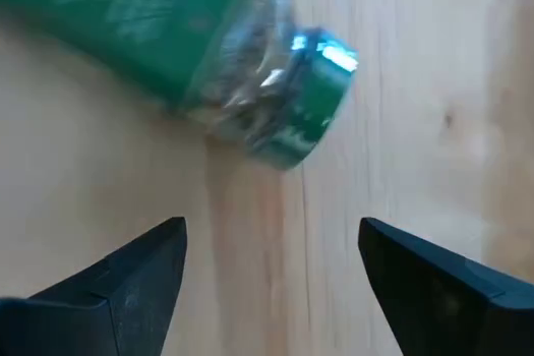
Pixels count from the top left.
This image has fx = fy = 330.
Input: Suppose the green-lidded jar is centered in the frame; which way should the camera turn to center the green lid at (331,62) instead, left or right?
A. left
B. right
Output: B
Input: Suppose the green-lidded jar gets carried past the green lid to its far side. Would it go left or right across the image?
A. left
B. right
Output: B
